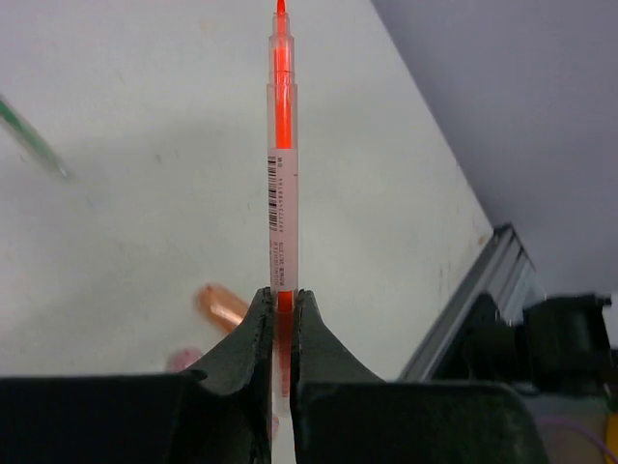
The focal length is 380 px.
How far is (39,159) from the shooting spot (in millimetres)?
220

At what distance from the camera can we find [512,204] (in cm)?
63.4

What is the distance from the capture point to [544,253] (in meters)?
0.64

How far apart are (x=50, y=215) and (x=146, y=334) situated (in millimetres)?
89

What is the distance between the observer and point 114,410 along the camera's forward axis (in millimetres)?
37

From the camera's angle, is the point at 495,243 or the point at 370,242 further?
the point at 495,243

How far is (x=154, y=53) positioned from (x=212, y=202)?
12.8 centimetres

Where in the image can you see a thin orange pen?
[281,145]

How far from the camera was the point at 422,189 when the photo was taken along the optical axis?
0.50 metres

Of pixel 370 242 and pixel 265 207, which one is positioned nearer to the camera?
pixel 265 207

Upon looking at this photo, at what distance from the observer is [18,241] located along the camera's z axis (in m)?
0.20

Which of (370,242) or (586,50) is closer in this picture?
(370,242)

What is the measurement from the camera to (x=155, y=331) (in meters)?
0.23

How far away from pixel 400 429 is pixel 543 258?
0.72 m

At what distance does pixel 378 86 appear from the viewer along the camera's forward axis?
512 mm

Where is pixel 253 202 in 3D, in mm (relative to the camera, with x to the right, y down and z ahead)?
(-51, -27, 313)

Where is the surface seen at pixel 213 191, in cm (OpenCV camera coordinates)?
(-7.8, -3.3, 29.2)

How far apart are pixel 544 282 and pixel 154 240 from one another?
2.152 feet
